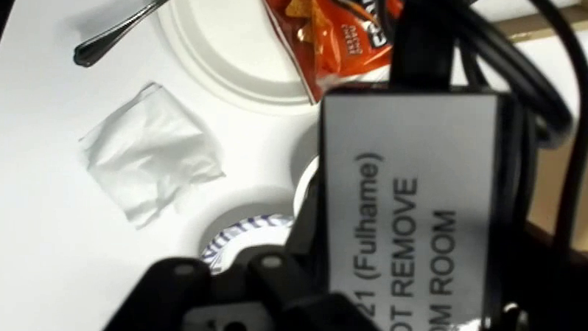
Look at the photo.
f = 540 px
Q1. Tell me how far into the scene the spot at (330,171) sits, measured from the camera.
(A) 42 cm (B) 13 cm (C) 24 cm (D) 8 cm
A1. (B)

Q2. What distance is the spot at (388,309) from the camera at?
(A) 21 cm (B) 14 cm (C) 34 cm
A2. (B)

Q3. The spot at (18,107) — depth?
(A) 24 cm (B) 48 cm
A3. (B)

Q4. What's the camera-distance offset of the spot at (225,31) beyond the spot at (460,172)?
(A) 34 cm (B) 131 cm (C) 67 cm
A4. (A)

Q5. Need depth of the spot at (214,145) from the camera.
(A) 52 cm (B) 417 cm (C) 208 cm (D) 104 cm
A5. (A)

